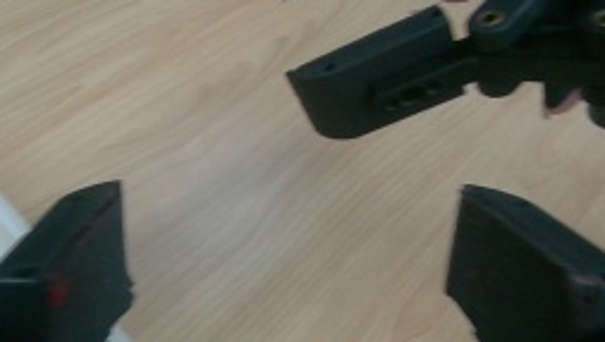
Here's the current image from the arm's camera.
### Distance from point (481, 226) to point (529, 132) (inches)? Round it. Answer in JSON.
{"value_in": 15}

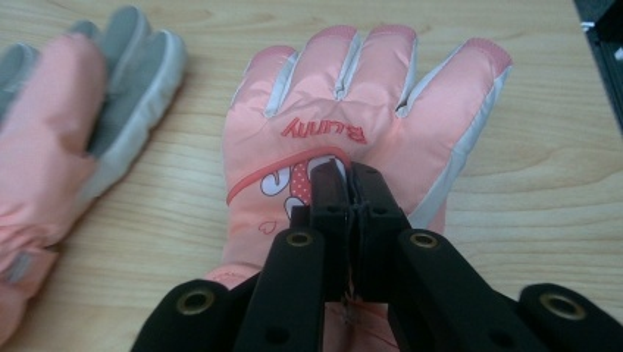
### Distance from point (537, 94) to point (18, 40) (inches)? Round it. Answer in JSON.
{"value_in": 15}

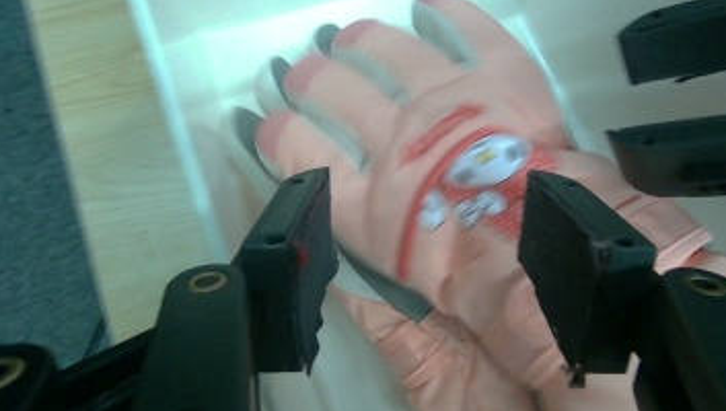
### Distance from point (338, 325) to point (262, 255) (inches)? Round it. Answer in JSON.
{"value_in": 6}

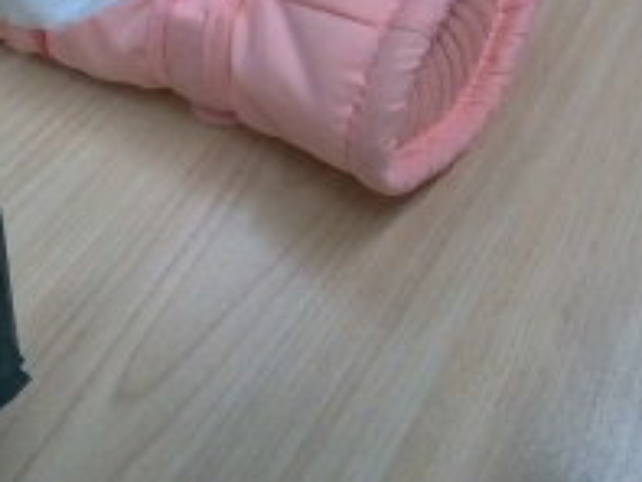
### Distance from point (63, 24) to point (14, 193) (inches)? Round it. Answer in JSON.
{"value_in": 2}

